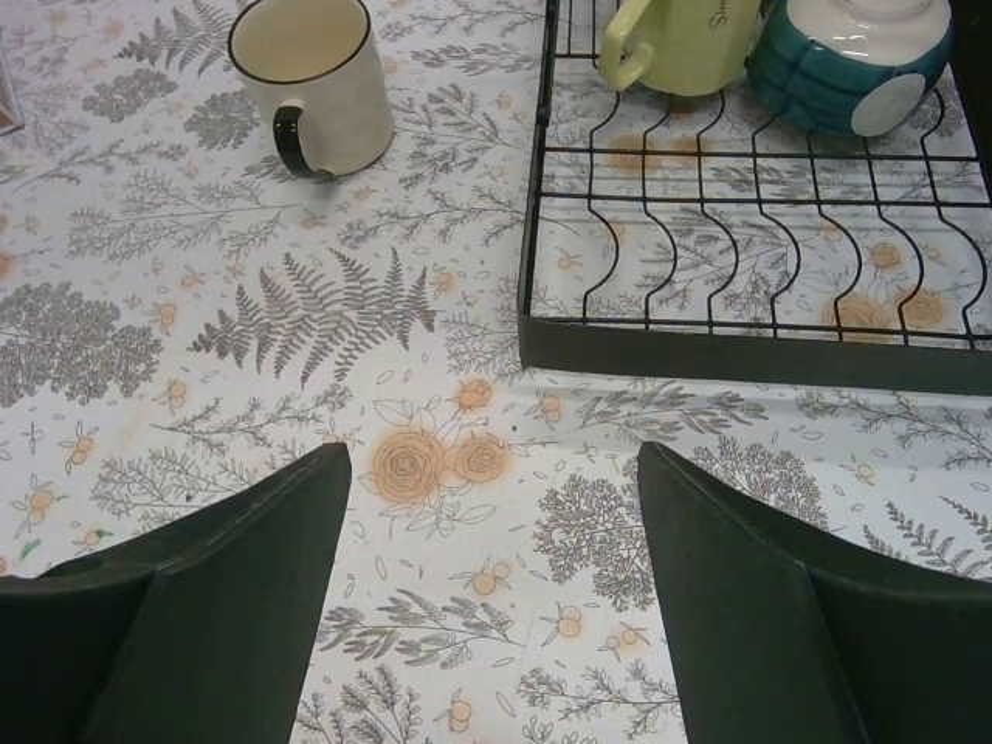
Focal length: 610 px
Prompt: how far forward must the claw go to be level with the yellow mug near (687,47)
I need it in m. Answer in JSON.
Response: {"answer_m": 0.324}

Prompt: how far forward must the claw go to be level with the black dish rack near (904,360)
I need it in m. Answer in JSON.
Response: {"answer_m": 0.115}

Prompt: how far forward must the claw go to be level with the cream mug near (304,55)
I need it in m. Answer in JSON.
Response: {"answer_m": 0.341}

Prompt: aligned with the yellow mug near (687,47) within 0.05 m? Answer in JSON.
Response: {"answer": false}

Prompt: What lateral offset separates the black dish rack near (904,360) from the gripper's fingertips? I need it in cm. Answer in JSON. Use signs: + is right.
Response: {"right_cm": 19.9}

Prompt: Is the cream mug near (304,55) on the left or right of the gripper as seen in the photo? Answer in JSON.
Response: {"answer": "left"}

